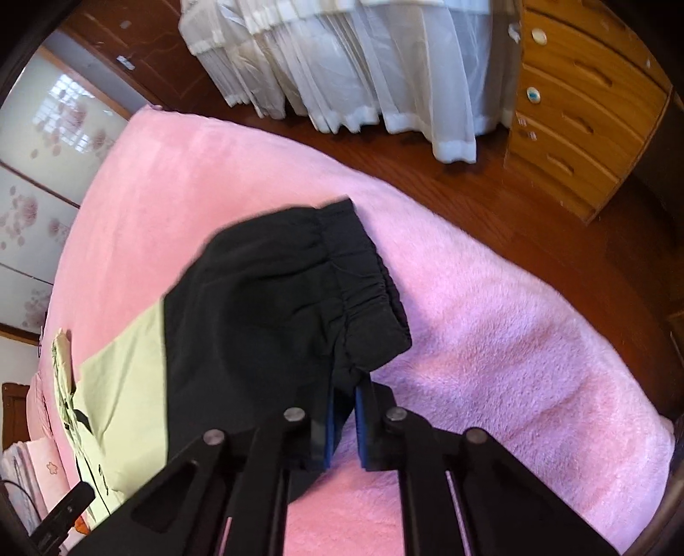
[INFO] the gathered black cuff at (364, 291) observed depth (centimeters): 12.1
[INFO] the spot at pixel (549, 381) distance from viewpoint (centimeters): 9.2
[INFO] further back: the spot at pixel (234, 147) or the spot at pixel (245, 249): spot at pixel (234, 147)
